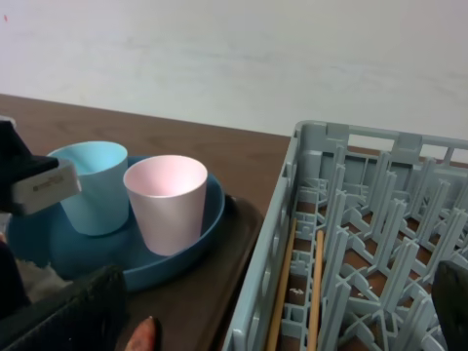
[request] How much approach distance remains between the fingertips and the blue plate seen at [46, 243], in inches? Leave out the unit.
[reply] 6.7
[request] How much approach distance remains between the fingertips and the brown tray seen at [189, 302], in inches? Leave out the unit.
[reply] 5.3
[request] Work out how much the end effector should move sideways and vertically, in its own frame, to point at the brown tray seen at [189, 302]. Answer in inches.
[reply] 2.9 to the left; 5.8 down
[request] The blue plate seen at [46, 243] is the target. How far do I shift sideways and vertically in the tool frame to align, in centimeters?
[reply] 21.5 to the left; 11.2 down
